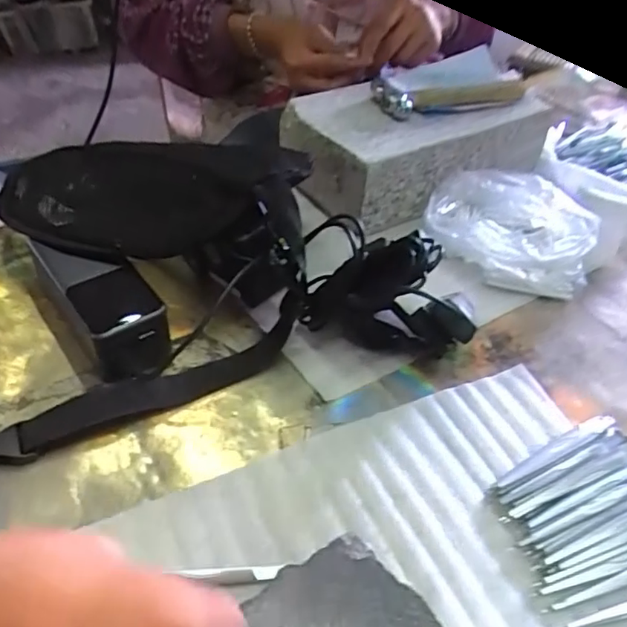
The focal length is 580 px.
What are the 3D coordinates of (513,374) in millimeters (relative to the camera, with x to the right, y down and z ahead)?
(147, 44, 427)

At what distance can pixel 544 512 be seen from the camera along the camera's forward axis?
33.9 cm

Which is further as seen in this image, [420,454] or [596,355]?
[596,355]

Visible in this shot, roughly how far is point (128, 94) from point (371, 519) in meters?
2.326

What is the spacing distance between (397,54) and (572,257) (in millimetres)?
319

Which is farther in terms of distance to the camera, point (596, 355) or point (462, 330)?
point (596, 355)

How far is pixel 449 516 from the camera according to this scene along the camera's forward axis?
344mm

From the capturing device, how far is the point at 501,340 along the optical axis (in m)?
0.454

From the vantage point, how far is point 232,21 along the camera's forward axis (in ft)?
2.326

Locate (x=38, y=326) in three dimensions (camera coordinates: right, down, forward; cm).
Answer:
(-20.8, 1.0, 44.0)

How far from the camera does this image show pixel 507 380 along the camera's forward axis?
422 millimetres

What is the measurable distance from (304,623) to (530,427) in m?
0.219

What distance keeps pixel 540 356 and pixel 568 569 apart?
0.543 ft

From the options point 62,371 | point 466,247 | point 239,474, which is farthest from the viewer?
point 466,247

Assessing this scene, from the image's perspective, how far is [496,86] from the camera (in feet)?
1.902

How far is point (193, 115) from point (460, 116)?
58.9 cm

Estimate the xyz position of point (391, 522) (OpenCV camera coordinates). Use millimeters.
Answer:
(46, 121, 338)

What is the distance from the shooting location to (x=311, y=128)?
1.722ft

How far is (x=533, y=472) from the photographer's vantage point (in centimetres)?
36.1

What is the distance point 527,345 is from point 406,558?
0.204 metres

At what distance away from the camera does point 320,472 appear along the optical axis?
0.362 metres

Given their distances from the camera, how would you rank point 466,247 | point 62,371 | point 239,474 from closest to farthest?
1. point 239,474
2. point 62,371
3. point 466,247

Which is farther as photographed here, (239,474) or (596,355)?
(596,355)
